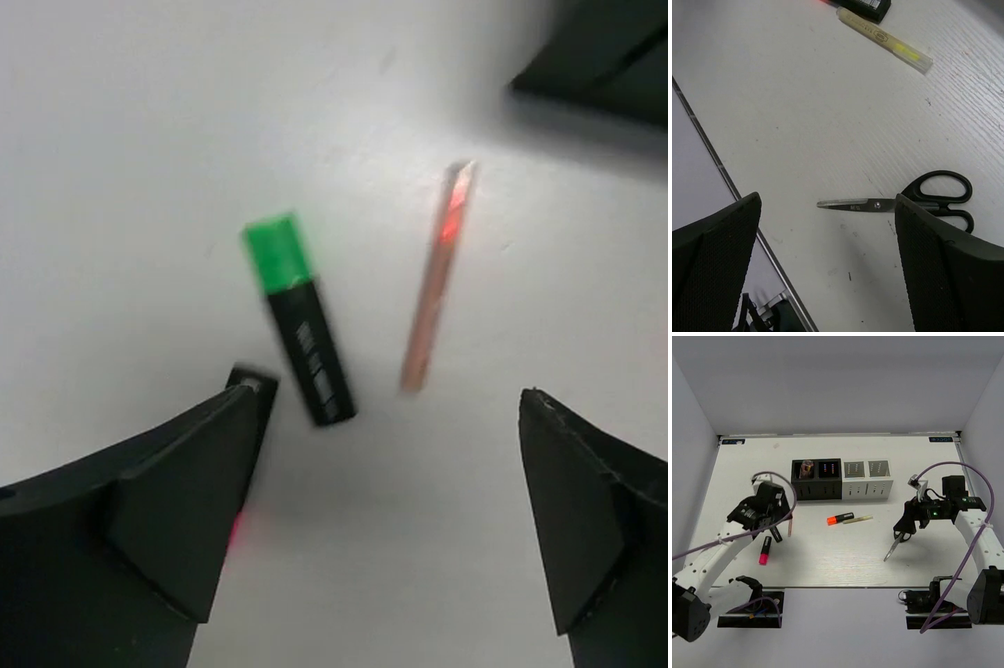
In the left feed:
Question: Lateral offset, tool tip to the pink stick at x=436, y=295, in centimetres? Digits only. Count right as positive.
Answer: +2.0

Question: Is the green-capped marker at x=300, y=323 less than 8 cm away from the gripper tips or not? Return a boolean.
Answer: false

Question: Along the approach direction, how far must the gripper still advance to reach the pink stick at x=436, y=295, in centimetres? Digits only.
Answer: 10.7

